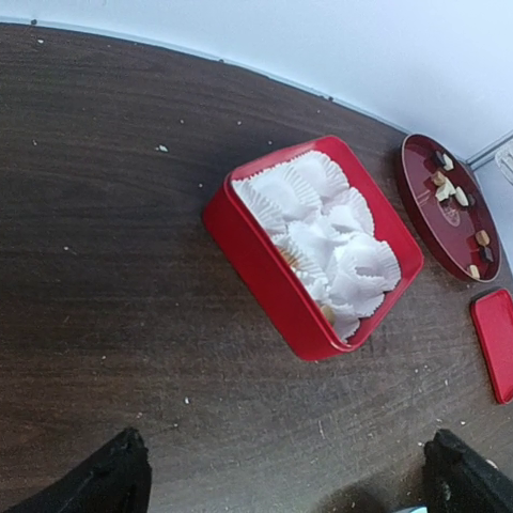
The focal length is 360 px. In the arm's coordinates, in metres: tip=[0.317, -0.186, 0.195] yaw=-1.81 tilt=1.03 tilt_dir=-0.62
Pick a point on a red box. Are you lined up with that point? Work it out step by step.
Red box: pixel (292, 310)
Where the gripper would land, going straight down: (154, 440)
Gap right in the picture ≈ 0.096 m
Gap up in the picture ≈ 0.113 m
Picture right, in the arm's axes = (cos(yaw), sin(yaw)) = (cos(-1.81), sin(-1.81)) = (-0.237, -0.972)
Picture up, in the arm's axes = (-sin(yaw), cos(yaw)) = (0.972, -0.237)
Move = gap right · picture right + gap up · picture up = 0.096 · (-0.237, -0.972) + 0.113 · (0.972, -0.237) = (0.087, -0.120) m
Goal = tip + move = (0.317, -0.186) + (0.087, -0.120) = (0.404, -0.306) m
Length of the move = √(0.087² + (-0.120)²) = 0.148 m
Lined up (within 0.02 m)? 0.148 ≥ 0.02, so no
